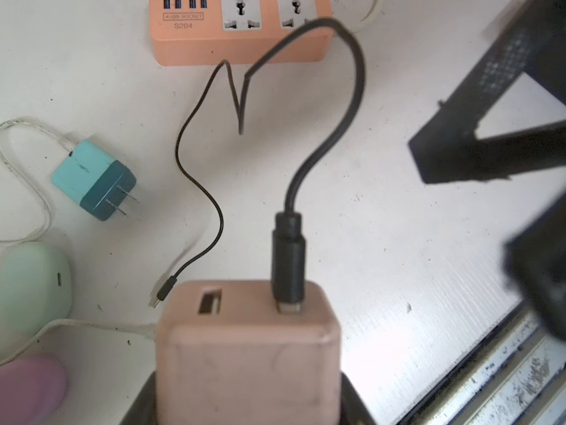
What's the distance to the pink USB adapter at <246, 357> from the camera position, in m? 0.070 meters or so.
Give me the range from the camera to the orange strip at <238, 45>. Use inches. Around 10.9 inches.
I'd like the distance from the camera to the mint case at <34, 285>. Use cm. 20.7 centimeters.
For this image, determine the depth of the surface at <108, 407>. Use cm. The depth is 21.9 centimeters.
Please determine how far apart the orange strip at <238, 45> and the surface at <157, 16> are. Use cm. approx 7.0 centimeters
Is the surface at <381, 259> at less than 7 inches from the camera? No
